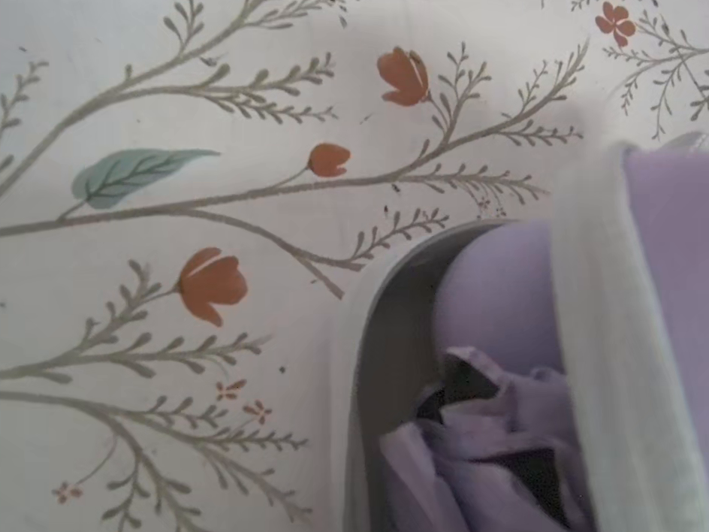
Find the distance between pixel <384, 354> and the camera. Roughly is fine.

roughly 0.12 meters

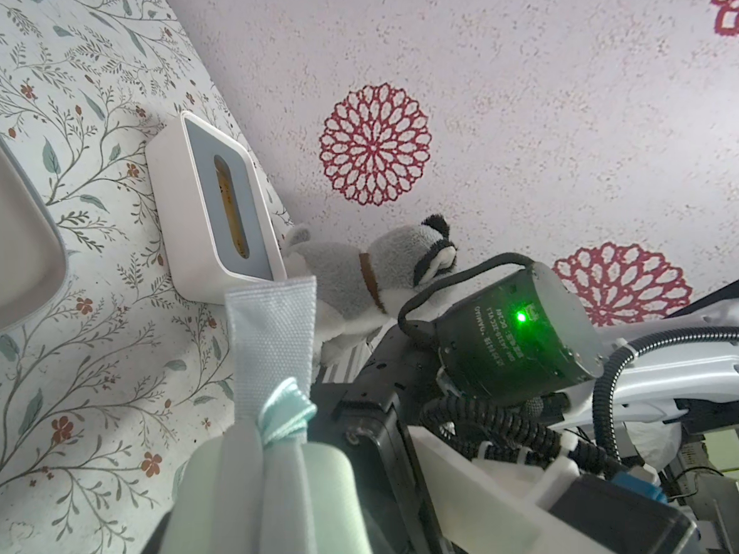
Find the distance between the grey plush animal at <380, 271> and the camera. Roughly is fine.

roughly 0.51 meters

